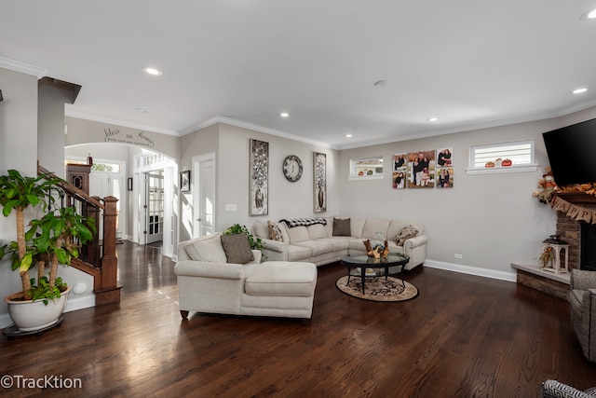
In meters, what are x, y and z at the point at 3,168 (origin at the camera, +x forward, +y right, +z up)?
(2.62, -2.95, 0.31)

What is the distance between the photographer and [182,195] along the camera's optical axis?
5352 millimetres

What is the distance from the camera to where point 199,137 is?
483cm

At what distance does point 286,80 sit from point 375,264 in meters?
2.60

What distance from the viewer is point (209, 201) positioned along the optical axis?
4688mm

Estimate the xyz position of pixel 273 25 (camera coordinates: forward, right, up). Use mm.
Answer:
(2064, -194, 1363)

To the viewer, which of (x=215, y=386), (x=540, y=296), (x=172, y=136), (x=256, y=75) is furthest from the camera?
(x=172, y=136)

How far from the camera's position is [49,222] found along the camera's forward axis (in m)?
2.62

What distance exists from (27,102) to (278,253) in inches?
139

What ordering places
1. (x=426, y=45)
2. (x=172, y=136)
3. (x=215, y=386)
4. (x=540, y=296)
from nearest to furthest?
1. (x=215, y=386)
2. (x=426, y=45)
3. (x=540, y=296)
4. (x=172, y=136)

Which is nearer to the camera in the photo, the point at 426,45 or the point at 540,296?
the point at 426,45

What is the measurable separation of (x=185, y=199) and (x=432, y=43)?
4.72 m

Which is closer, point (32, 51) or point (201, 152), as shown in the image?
point (32, 51)

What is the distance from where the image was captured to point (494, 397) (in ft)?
5.86

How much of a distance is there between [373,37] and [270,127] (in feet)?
9.78

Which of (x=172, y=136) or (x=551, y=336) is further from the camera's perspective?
(x=172, y=136)

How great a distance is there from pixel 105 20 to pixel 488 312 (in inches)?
188

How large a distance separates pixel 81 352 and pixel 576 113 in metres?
6.58

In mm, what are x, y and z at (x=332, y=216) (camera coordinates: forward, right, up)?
(6484, 863, -437)

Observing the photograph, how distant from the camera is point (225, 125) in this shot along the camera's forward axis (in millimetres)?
4469

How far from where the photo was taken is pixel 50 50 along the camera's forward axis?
249cm

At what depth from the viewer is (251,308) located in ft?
9.35

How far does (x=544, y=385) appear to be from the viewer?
1.13 meters
